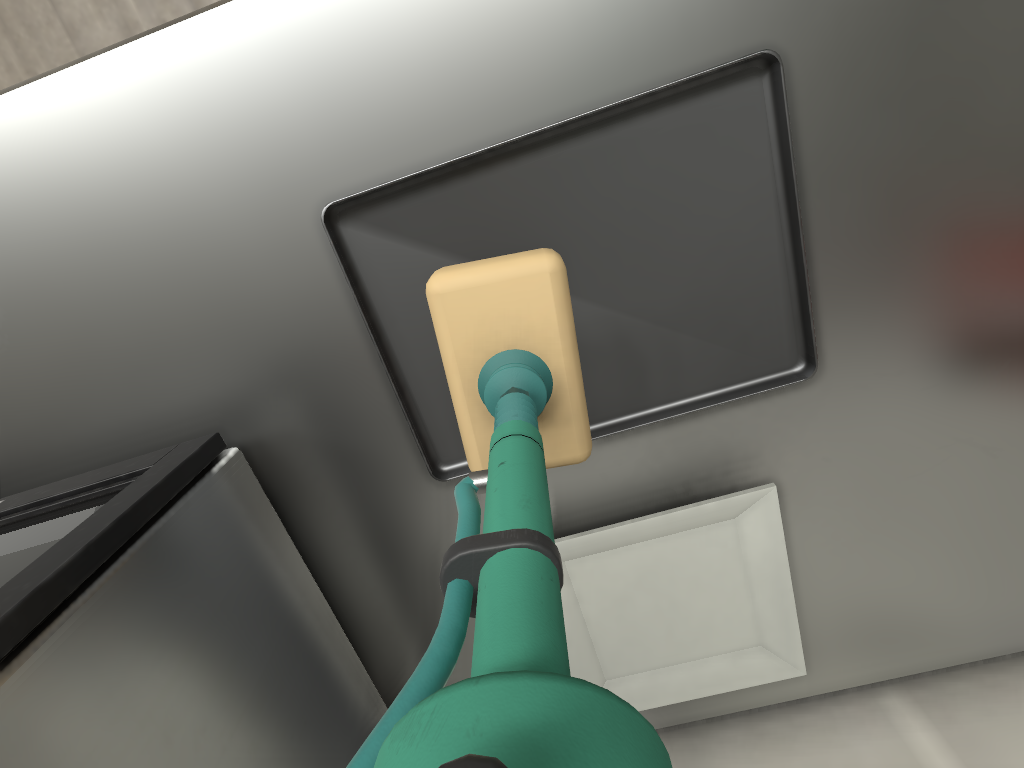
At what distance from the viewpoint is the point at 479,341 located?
0.225 metres

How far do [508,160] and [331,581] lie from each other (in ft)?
1.086

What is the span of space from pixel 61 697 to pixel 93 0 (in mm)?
1357

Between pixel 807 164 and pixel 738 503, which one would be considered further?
pixel 738 503

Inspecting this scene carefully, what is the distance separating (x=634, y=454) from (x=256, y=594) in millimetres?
258

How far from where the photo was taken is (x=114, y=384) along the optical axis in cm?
35.2

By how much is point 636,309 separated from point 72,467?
0.405m

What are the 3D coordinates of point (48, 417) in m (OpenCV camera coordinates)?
(-0.316, 0.023, 0.361)

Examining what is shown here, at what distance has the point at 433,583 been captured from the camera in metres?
0.412

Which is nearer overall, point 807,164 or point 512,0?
point 512,0

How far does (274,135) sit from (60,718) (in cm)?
28.6

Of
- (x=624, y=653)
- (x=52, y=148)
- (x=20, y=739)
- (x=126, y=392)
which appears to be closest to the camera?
(x=20, y=739)

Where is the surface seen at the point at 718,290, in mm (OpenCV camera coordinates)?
(127, -58, 327)

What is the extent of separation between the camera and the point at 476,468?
248mm

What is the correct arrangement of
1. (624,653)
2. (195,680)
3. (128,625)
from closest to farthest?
1. (128,625)
2. (195,680)
3. (624,653)

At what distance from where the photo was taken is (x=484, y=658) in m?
0.092

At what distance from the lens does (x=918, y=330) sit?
338 mm

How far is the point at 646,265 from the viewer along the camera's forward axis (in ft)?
1.054

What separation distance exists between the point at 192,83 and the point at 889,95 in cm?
38.0

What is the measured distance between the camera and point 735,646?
42.0 cm

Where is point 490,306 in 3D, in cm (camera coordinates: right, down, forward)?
(-0.9, -3.2, 21.9)

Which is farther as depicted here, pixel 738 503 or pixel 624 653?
pixel 624 653

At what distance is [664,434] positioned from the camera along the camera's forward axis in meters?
0.365
